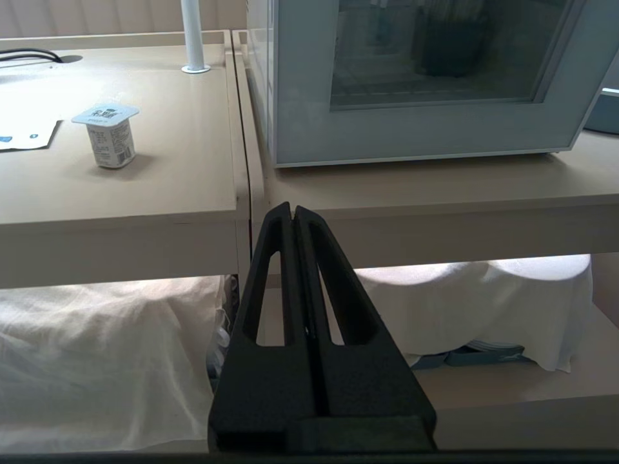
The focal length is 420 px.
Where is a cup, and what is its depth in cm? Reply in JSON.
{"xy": [109, 135], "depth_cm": 49.7}
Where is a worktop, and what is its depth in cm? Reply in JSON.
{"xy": [37, 187], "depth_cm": 50.0}
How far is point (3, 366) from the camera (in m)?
0.76
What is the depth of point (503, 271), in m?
0.74
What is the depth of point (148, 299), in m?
0.73
